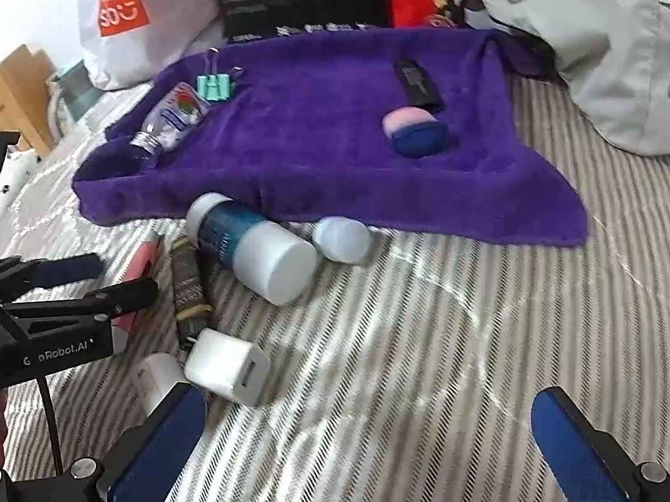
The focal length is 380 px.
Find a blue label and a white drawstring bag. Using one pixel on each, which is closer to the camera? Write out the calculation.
Blue label: at (224, 225), depth ≈ 18.9 cm
White drawstring bag: at (148, 0), depth ≈ 29.3 cm
Depths: 18.9 < 29.3
Closer to the camera: blue label
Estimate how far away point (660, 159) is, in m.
0.230
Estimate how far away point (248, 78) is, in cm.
33.7
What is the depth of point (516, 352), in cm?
16.9
